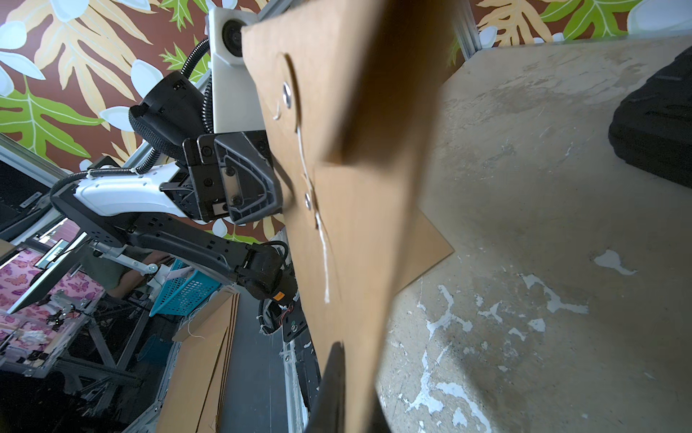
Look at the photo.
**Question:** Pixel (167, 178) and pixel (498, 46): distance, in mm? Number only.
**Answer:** 846

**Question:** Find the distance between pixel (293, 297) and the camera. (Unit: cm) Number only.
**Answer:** 54.8

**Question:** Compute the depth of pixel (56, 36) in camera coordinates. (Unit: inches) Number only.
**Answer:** 19.2

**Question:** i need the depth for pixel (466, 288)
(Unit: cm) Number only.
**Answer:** 34.1

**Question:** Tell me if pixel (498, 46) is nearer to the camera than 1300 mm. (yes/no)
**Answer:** yes

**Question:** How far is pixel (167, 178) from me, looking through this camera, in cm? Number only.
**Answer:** 33.5

